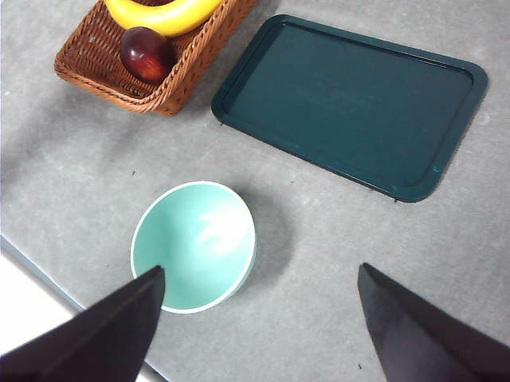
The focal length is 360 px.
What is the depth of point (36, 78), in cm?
55.3
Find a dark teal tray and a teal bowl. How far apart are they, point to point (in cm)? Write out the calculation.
Dark teal tray: pixel (374, 111), depth ≈ 37.7 cm
Teal bowl: pixel (195, 232), depth ≈ 38.0 cm
Difference across the image ≈ 22.8 cm
Depth difference = 38.0 - 37.7 = 0.3 cm
Distance = √(difference across the image² + depth difference²) = √(22.8² + 0.3²) = 22.8 cm
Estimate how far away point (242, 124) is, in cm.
41.4
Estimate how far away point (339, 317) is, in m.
0.32
